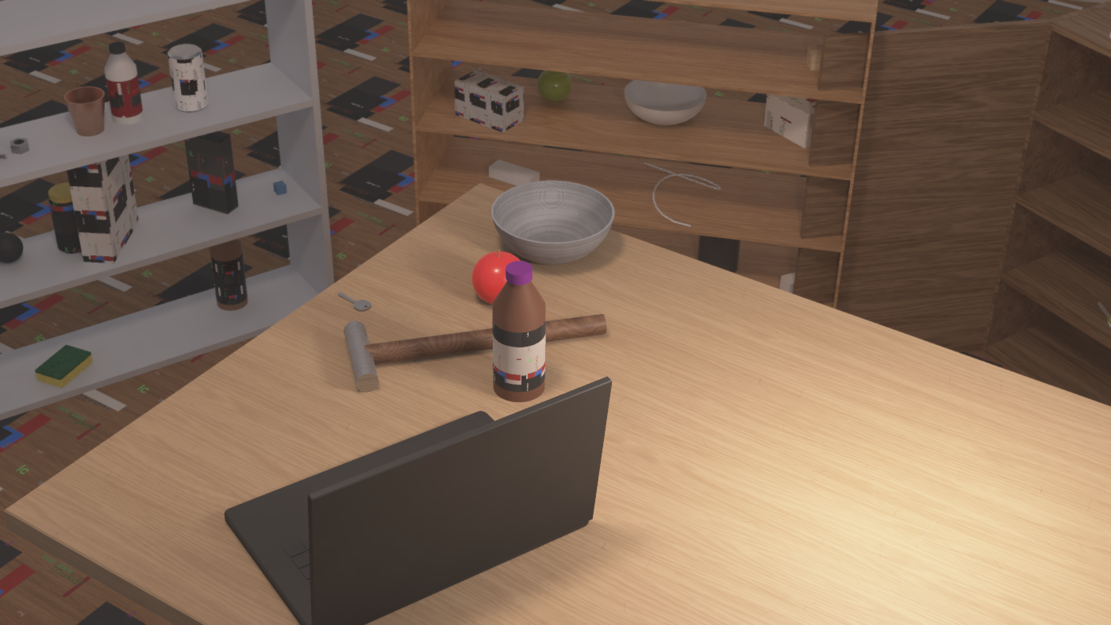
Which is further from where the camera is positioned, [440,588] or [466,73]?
[466,73]

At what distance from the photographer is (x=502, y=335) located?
1.771 meters

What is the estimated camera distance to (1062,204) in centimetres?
314.3

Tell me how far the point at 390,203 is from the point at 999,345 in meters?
1.494

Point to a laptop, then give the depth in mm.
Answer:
[428, 509], 1469 mm

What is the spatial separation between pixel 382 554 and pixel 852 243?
189.2 centimetres

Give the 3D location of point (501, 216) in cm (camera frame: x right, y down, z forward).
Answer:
(-7.2, -12.7, 208.7)

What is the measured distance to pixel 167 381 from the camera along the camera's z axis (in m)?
3.267

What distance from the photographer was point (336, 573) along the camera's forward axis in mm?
1447

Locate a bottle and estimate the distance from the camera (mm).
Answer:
(519,336), 1765 mm

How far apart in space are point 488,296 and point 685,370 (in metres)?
0.267

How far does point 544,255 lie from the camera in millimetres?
2012

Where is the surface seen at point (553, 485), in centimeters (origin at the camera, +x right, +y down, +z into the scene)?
(-0.2, 17.3, 156.3)

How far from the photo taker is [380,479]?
1.402 m

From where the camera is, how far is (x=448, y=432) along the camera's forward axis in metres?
1.751

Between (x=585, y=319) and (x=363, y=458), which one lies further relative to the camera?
(x=585, y=319)

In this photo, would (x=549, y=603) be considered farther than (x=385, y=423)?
No

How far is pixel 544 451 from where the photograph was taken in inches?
59.84

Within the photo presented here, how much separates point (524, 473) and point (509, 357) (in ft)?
0.927
